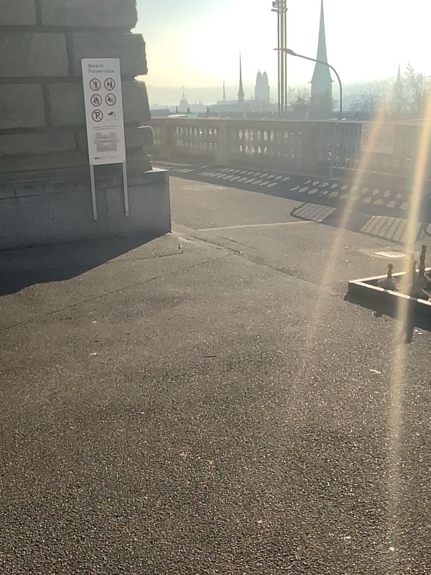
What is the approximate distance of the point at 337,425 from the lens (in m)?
3.44

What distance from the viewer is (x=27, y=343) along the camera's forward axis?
455cm

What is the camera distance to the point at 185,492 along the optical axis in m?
2.87

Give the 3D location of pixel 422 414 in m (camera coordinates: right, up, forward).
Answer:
(0.99, -0.61, 3.54)

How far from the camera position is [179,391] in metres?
3.85

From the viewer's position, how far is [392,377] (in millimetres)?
3274

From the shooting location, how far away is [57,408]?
143 inches

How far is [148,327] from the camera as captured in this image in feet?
15.8

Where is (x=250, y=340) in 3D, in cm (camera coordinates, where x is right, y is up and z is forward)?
(22, -34, 460)

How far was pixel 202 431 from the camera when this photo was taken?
3.40m

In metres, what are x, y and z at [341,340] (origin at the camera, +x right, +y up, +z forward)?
(0.79, -0.33, 4.56)

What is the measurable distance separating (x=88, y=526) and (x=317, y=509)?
849mm

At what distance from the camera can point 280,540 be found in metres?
2.56
